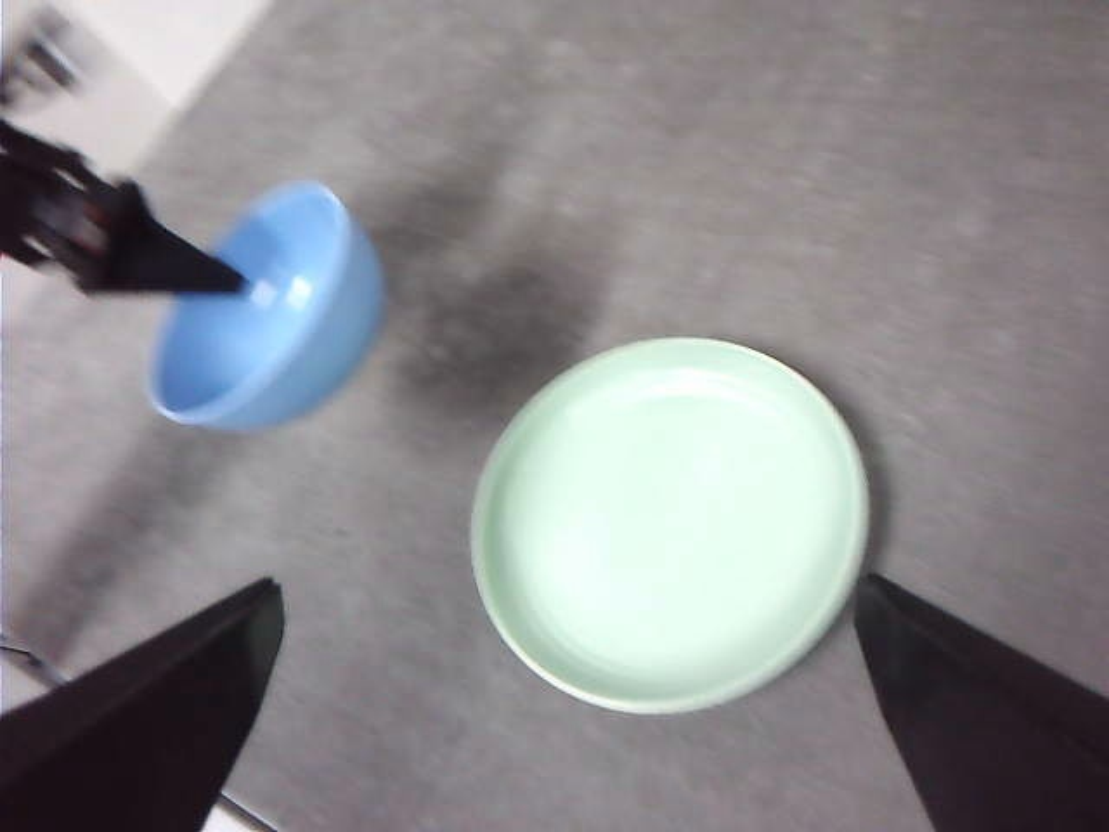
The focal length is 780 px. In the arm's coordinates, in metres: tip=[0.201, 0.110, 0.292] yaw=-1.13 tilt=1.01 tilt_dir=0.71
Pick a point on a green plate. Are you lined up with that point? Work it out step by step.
Green plate: at (674, 517)
Going straight down, the gripper lands at: (815, 814)
Offset right in the picture: about -0.047 m
Offset up in the picture: about 0.139 m
Picture right, in the arm's axes = (cos(yaw), sin(yaw)) = (cos(-1.13), sin(-1.13)) = (0.427, -0.904)
Picture up, in the arm's axes = (-sin(yaw), cos(yaw)) = (0.904, 0.427)
Move = offset right * picture right + offset up * picture up = -0.047 * (0.427, -0.904) + 0.139 * (0.904, 0.427) = (0.106, 0.102) m
Target = tip + move = (0.201, 0.110) + (0.106, 0.102) = (0.307, 0.212) m
Distance to move = sqrt(0.106^2 + 0.102^2) = 0.147 m
Lined up (within 0.02 m)? 0.147 >= 0.02, so no
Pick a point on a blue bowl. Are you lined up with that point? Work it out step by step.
Blue bowl: at (271, 314)
Going straight down, the gripper lands at: (815, 814)
Offset right in the picture: about -0.246 m
Offset up in the picture: about 0.251 m
Picture right, in the arm's axes = (cos(yaw), sin(yaw)) = (cos(-1.13), sin(-1.13)) = (0.427, -0.904)
Picture up, in the arm's axes = (-sin(yaw), cos(yaw)) = (0.904, 0.427)
Move = offset right * picture right + offset up * picture up = -0.246 * (0.427, -0.904) + 0.251 * (0.904, 0.427) = (0.122, 0.330) m
Target = tip + move = (0.201, 0.110) + (0.122, 0.330) = (0.323, 0.440) m
Distance to move = sqrt(0.122^2 + 0.330^2) = 0.352 m
Lined up (within 0.02 m)? 0.352 >= 0.02, so no
